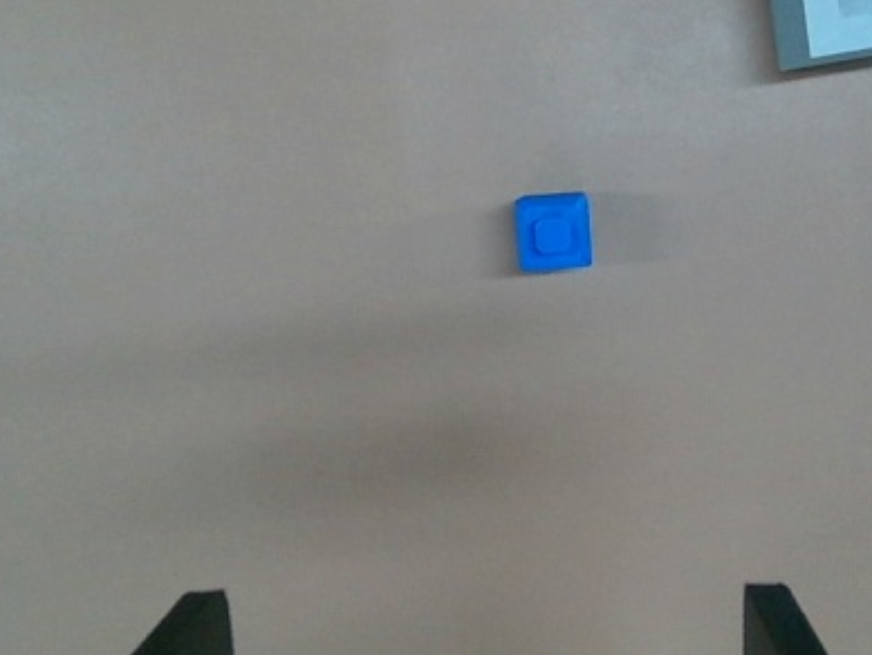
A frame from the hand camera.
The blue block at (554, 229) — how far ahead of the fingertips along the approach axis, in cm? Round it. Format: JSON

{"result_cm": 39}

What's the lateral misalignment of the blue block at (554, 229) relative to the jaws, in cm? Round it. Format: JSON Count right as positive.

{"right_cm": 1}

